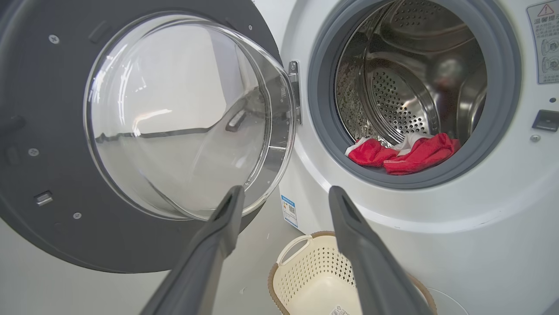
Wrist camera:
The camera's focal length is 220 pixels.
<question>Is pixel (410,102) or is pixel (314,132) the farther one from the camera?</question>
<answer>pixel (410,102)</answer>
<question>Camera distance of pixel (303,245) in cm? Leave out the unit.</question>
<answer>51.6</answer>
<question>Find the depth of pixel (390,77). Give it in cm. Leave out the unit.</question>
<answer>63.8</answer>
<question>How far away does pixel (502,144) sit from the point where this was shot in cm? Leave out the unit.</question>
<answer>25.3</answer>
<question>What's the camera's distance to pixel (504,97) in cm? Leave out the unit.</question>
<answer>23.3</answer>
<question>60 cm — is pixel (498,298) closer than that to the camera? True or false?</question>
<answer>true</answer>
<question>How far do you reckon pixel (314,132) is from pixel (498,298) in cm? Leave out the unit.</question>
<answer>41.3</answer>
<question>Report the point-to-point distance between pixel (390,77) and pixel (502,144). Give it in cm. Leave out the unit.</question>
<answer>44.9</answer>
